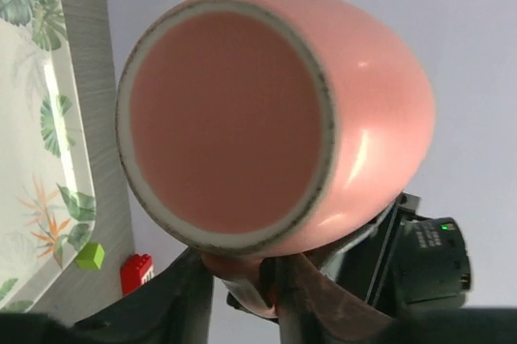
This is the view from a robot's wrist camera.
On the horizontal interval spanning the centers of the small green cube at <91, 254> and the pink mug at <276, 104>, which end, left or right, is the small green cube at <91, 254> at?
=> left
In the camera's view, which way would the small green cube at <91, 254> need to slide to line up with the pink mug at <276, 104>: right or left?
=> right
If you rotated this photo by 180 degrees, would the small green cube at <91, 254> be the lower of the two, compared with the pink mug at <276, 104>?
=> no
